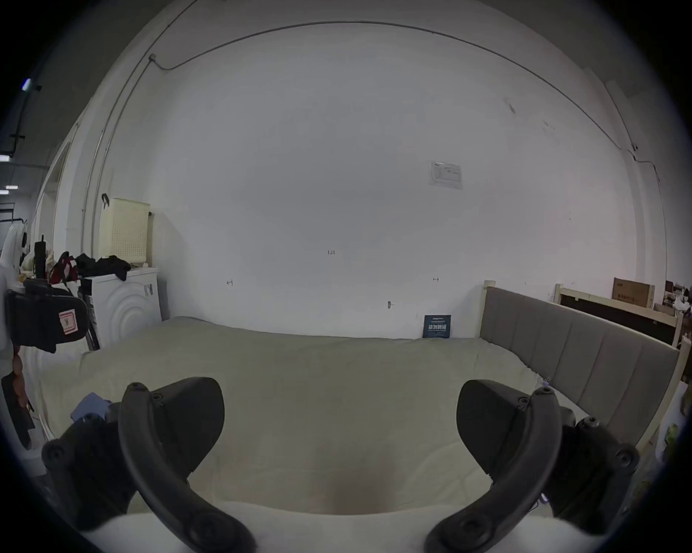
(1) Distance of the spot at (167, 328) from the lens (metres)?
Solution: Maybe 0.90 m.
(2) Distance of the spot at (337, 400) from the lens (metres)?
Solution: Maybe 0.57 m.
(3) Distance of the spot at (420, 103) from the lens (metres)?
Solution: Maybe 1.04 m.
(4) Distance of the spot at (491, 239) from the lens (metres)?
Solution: Maybe 1.11 m.
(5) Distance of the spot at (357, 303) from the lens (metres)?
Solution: Maybe 1.17 m.
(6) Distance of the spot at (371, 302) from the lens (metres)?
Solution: Maybe 1.16 m.
